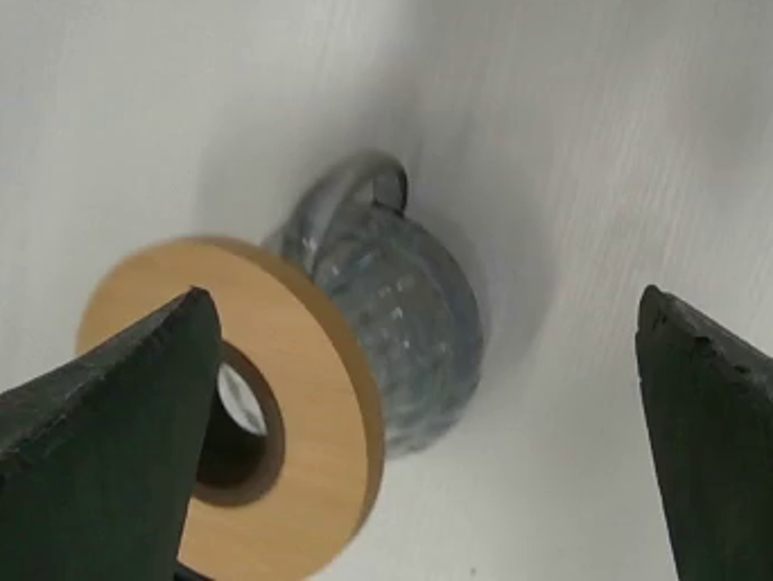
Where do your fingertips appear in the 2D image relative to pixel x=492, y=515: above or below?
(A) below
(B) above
(B) above
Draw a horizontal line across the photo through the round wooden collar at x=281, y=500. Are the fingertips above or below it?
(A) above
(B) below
(A) above
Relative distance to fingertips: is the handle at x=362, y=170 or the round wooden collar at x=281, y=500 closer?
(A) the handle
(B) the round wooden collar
(B) the round wooden collar
